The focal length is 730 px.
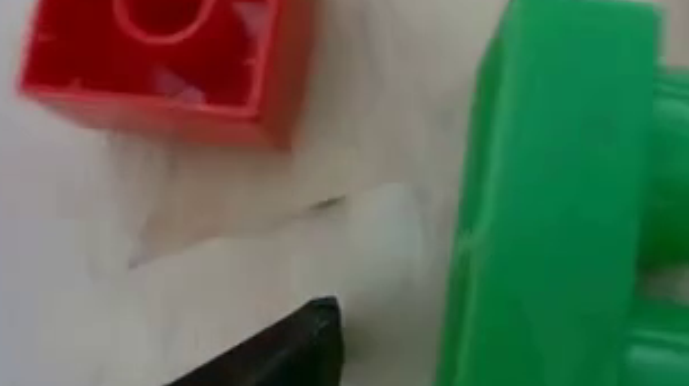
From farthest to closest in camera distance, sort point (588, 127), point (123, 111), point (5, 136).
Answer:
1. point (5, 136)
2. point (123, 111)
3. point (588, 127)

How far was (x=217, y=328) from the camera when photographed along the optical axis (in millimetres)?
115

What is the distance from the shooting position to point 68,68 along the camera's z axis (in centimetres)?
10.4

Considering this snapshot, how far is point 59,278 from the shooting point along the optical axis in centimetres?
12.0

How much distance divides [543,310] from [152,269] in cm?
6.5

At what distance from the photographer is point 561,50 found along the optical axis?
3.16 inches

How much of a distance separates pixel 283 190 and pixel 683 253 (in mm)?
60

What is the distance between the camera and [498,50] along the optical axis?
8.7cm

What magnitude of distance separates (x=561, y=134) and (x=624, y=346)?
0.02 metres

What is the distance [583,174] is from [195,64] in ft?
0.18

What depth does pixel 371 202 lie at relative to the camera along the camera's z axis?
114 millimetres

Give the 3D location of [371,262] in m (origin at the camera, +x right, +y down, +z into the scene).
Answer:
(0.004, 0.011, 0.113)

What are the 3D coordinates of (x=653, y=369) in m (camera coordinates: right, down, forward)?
(0.034, 0.020, 0.077)

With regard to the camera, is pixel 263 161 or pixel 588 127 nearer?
pixel 588 127

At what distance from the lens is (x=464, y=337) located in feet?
0.25

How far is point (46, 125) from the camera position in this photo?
0.13 meters

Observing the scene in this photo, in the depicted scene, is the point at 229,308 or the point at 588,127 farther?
the point at 229,308

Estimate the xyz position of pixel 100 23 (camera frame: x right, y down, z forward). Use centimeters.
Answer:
(-3.2, -2.3, 10.7)

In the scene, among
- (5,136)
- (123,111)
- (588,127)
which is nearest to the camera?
(588,127)

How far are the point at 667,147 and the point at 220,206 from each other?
0.07 m

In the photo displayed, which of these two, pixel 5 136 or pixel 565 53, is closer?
pixel 565 53

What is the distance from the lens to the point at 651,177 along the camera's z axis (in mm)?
81
